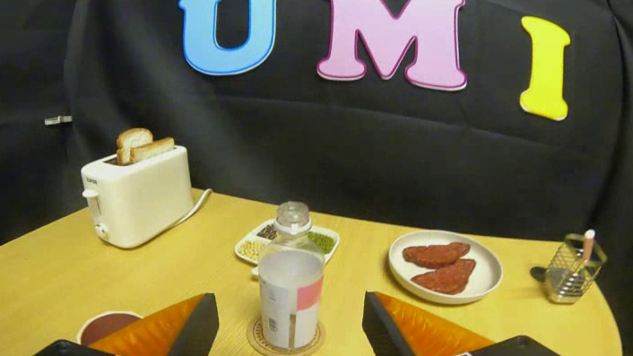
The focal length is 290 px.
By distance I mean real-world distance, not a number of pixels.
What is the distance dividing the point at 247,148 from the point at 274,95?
173mm

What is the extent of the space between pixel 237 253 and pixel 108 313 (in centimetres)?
28.7

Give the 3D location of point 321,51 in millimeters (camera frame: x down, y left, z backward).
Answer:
(-336, -16, -626)

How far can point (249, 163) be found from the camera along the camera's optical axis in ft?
2.476

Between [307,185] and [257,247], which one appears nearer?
[257,247]

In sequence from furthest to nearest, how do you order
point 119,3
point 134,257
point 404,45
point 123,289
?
point 119,3 > point 404,45 > point 134,257 > point 123,289

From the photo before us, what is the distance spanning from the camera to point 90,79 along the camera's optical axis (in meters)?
0.776

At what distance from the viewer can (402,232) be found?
1.805ft

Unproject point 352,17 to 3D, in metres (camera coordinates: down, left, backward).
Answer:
(-0.425, -0.091, -0.584)

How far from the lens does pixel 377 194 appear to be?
0.703 meters

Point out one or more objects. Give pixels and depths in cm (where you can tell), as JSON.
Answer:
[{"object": "white plate", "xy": [482, 275], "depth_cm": 39.7}, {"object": "cream toaster", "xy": [137, 198], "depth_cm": 43.9}, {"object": "bottle", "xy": [290, 284], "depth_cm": 22.4}, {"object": "wooden table", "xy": [28, 293]}, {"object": "round coaster", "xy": [288, 353], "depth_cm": 25.7}, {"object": "small divided dish", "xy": [252, 243], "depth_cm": 48.9}]

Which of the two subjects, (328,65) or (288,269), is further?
(328,65)

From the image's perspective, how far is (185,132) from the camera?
766mm

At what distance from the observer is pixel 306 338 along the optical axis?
264 millimetres

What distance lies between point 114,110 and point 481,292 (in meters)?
1.131

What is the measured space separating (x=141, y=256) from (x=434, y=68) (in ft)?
2.421

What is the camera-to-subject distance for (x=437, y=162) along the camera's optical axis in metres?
0.649

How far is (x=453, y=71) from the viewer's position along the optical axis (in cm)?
57.6
